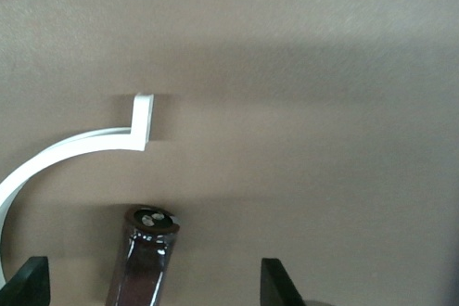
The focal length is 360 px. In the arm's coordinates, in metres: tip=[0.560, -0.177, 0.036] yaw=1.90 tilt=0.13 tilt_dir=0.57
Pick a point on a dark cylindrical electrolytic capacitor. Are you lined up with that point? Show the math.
Dark cylindrical electrolytic capacitor: pixel (150, 228)
Where the gripper would land: (155, 258)
Gap right in the picture ≈ -0.002 m
Gap up in the picture ≈ 0.016 m
Picture right, in the arm's axes = (cos(yaw), sin(yaw)) = (cos(1.90), sin(1.90)) = (-0.323, 0.946)
Picture up, in the arm's axes = (-sin(yaw), cos(yaw)) = (-0.946, -0.323)
Move = gap right × picture right + gap up × picture up = -0.002 × (-0.323, 0.946) + 0.016 × (-0.946, -0.323) = (-0.014, -0.007) m
Target = tip + move = (0.560, -0.177) + (-0.014, -0.007) = (0.546, -0.184) m
Length of the move = √((-0.014)² + (-0.007)²) = 0.016 m
Lined up (within 0.02 m)? 0.016 < 0.02, so yes
